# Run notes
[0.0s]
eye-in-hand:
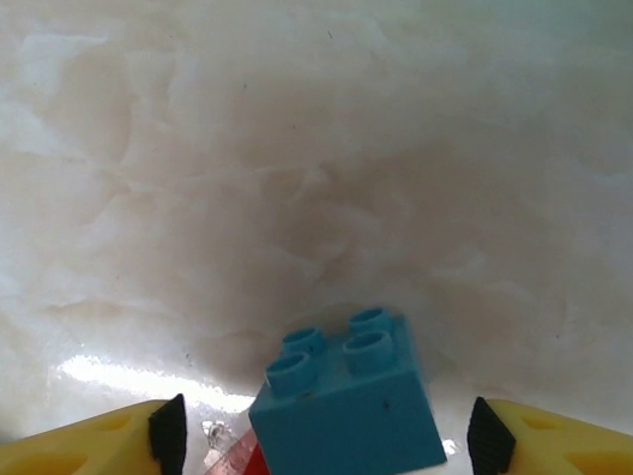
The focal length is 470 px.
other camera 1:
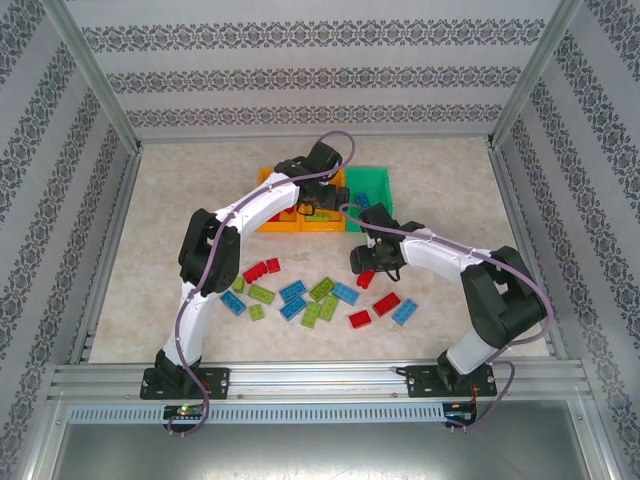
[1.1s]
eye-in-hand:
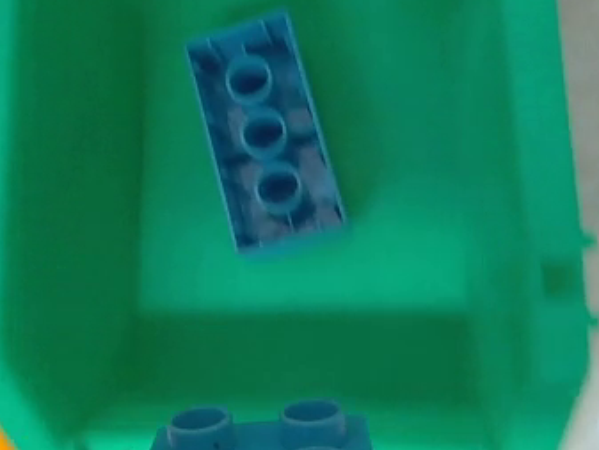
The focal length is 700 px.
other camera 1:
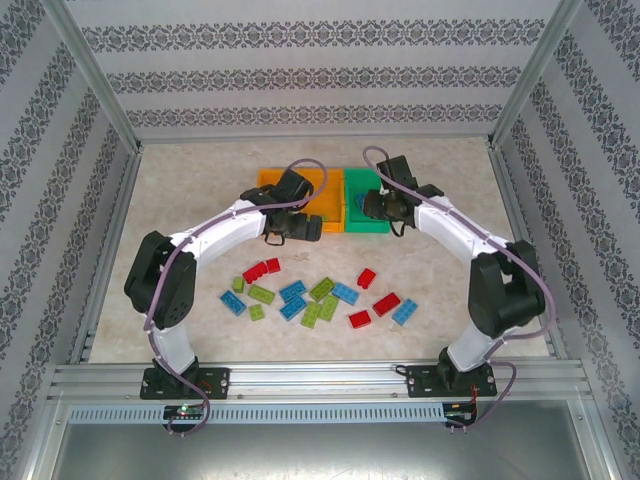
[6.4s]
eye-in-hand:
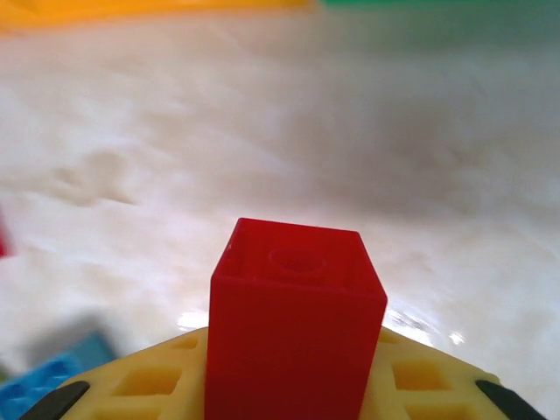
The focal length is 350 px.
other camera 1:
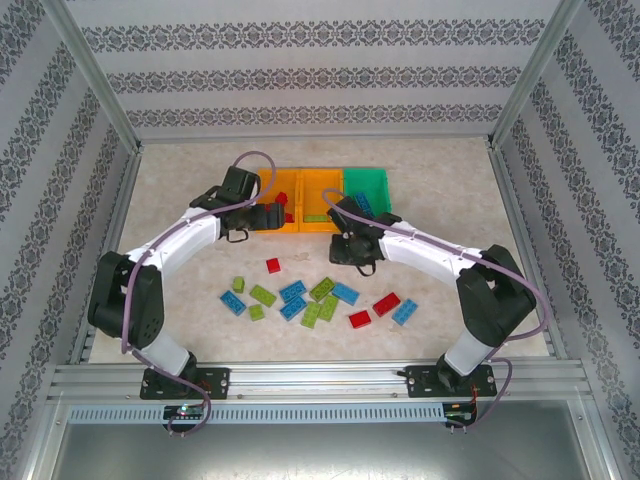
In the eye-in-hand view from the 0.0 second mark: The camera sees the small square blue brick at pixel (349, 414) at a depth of 8.1 cm.
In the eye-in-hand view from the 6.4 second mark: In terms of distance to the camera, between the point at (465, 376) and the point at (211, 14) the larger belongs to the point at (211, 14).
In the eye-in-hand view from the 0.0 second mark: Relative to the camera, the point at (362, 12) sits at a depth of 10.4 cm.
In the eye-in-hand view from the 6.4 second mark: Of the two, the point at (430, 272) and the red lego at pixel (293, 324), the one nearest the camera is the red lego at pixel (293, 324).
